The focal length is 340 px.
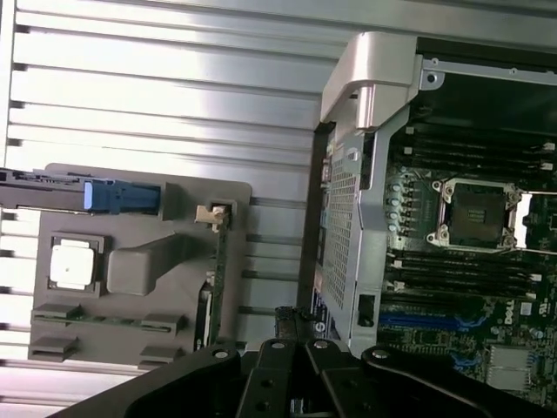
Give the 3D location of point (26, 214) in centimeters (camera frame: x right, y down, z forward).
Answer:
(-27.3, 0.2, 36.8)

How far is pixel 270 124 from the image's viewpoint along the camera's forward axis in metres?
0.372

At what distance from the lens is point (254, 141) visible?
0.372 m

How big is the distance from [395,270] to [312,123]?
0.179 m

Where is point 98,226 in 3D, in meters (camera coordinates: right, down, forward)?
(-0.189, 0.015, 0.360)

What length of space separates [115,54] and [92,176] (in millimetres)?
134

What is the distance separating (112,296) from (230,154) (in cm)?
19.7

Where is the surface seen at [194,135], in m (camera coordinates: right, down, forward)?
(-0.090, -0.084, 0.370)

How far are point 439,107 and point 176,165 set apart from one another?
0.872 feet

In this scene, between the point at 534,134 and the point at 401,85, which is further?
the point at 534,134

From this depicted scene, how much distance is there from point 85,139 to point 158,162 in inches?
3.26

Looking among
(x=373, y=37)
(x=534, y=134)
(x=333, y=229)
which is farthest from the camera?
(x=534, y=134)

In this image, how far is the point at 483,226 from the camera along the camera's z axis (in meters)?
0.359

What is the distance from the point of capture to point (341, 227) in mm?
260

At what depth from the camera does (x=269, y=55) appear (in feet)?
1.213

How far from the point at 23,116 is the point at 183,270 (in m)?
0.239

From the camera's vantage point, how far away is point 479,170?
1.173 feet

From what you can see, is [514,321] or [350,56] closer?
[350,56]

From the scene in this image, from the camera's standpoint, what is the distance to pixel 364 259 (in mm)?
207

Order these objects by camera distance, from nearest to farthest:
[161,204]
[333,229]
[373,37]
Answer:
[373,37]
[333,229]
[161,204]

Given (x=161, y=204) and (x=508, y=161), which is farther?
(x=508, y=161)

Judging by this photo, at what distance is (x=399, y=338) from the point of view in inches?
14.26

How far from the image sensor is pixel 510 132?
355 millimetres
